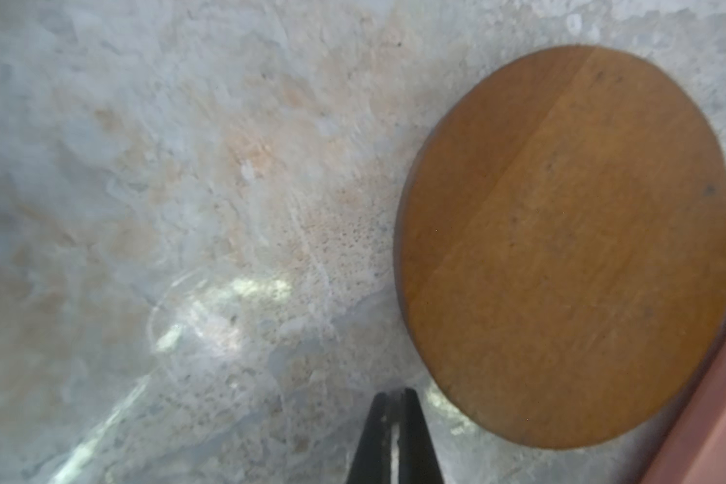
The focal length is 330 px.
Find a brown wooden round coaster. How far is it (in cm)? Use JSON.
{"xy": [566, 249], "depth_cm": 9.5}
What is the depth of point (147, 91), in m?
0.084
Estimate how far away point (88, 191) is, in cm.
8.4
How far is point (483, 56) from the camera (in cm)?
9.6
